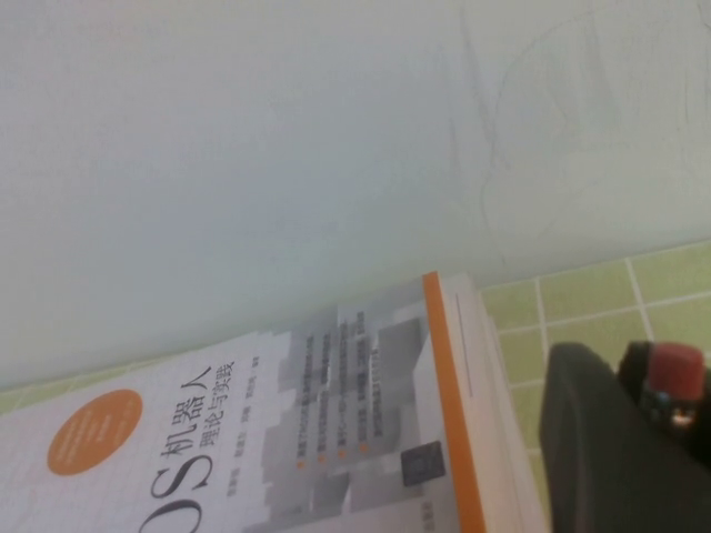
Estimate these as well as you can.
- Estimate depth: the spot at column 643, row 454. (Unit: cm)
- 8.4 cm.
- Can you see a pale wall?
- Yes.
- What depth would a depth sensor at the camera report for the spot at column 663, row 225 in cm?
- 36.2 cm.
